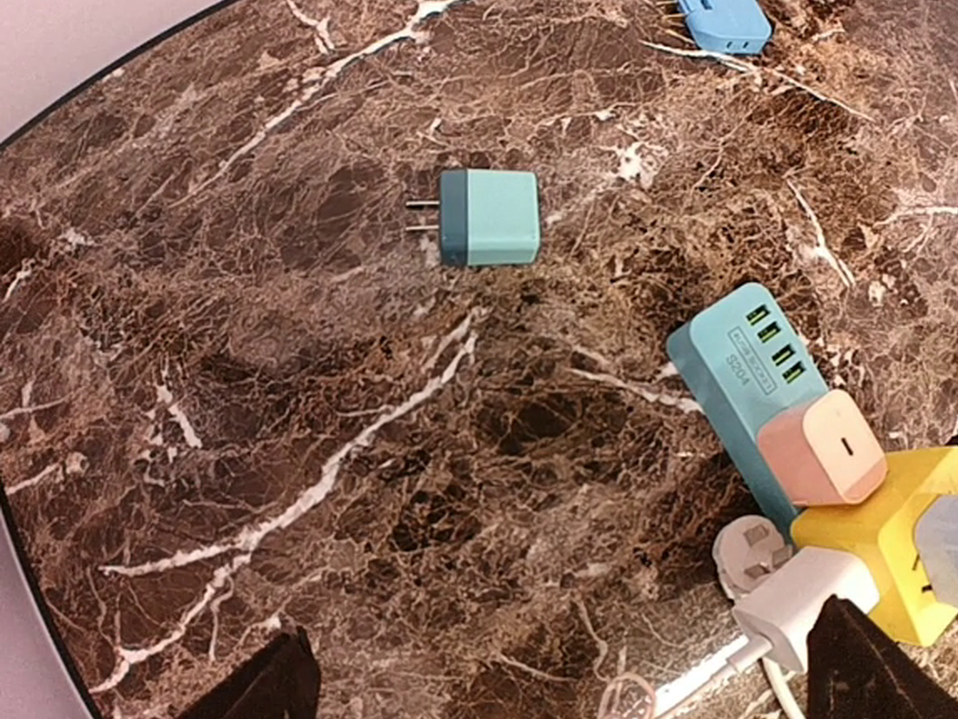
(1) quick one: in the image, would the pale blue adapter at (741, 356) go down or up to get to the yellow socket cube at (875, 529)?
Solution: Down
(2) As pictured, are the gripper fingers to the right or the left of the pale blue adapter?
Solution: Left
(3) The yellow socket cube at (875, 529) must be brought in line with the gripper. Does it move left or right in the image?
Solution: Left
